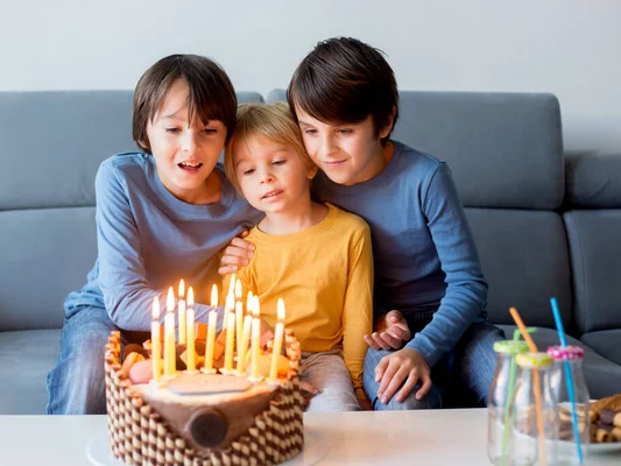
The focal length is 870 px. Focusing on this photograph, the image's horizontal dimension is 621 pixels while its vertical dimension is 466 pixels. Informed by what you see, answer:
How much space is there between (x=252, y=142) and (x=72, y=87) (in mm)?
1065

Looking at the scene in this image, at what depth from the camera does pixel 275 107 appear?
190cm

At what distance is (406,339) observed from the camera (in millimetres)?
1798

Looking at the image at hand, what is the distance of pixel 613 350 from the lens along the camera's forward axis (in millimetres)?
2217

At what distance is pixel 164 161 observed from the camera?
1817 mm

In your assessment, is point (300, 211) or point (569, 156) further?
point (569, 156)

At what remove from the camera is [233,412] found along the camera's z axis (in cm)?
114

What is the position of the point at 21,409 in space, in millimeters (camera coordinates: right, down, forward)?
(-609, 372, 1836)

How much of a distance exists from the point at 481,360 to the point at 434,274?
0.27 meters

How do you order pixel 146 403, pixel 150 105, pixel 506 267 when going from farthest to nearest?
pixel 506 267
pixel 150 105
pixel 146 403

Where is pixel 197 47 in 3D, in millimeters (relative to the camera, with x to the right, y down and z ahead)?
(-349, -573, 2695)

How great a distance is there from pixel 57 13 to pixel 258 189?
1196 mm

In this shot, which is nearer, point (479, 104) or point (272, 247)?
point (272, 247)

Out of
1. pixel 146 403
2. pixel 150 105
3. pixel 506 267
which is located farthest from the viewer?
pixel 506 267

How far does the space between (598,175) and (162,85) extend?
4.53 ft

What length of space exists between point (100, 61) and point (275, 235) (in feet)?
3.61

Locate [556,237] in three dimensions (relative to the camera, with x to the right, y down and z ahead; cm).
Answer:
(69, 1, 248)

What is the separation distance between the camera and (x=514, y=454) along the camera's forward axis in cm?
118

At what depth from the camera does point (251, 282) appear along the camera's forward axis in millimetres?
1884

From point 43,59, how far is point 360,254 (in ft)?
4.44

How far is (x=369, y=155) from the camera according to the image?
6.13ft

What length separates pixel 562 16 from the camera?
9.29ft

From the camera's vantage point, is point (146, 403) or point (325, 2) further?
point (325, 2)
